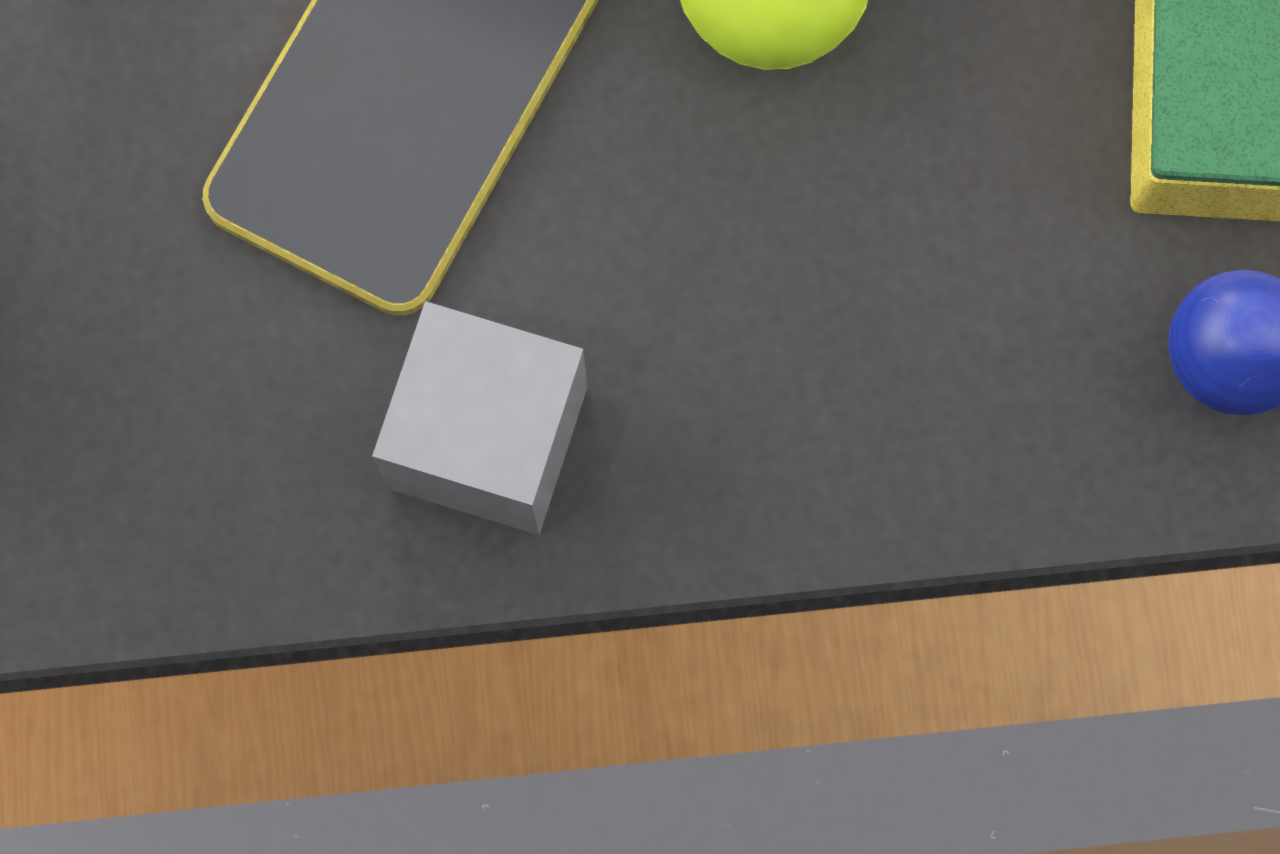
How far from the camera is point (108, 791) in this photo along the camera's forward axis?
1.686 meters

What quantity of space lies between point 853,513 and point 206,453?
195 mm

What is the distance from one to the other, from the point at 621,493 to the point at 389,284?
94 mm

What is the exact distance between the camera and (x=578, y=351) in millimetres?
742

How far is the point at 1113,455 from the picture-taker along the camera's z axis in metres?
0.783

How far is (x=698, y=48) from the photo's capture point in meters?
0.812

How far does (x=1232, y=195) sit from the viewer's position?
2.545 feet

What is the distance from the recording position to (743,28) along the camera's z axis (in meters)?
0.769

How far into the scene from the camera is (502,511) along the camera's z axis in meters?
0.758

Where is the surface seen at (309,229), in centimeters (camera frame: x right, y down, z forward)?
(-10.0, -6.0, 79.1)

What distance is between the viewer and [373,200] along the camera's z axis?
793 mm

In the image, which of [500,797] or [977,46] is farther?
[977,46]

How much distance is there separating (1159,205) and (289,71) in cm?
26.9

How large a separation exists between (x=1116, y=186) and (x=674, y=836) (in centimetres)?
44.3

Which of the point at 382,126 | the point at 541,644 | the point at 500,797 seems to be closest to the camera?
the point at 500,797

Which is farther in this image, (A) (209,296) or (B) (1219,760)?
(A) (209,296)

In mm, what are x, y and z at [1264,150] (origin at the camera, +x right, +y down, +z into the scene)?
(182, -81, 762)
